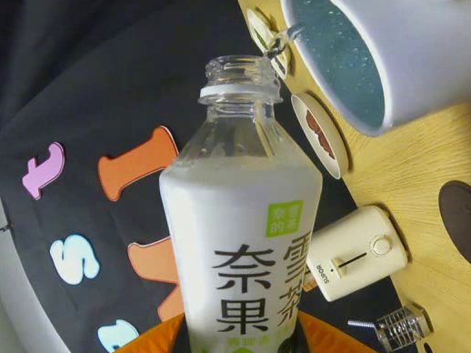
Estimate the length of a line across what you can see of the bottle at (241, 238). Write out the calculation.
Physical size ≈ 4.7 cm
Opposite edges: (173, 250), (312, 227)
Size in pixels = √((312 − 173)² + (250 − 227)²) = 141 px
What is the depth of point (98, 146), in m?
0.933
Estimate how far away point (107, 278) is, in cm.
88.0
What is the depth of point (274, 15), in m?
0.381
